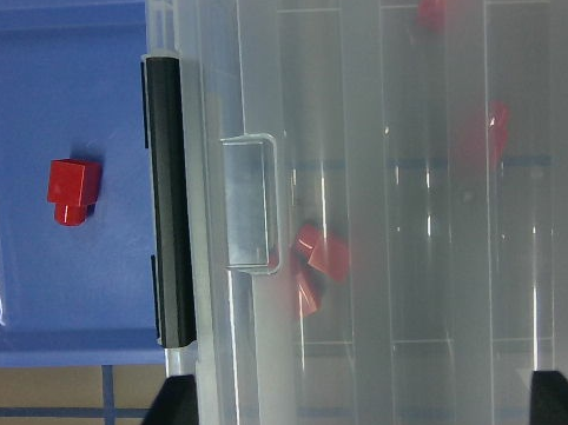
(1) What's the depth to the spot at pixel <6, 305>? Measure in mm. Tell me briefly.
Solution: It's about 538 millimeters away.
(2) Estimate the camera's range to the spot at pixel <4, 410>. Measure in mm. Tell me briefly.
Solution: 556 millimeters.
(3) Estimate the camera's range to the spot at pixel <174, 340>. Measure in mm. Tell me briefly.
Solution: Close to 325 millimeters.
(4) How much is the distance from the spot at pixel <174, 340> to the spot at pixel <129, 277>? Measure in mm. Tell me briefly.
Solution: 213 millimeters
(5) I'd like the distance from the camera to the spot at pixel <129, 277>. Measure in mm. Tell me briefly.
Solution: 521 millimeters or so.
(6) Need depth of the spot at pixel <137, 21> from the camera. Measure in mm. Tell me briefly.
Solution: About 480 millimeters.
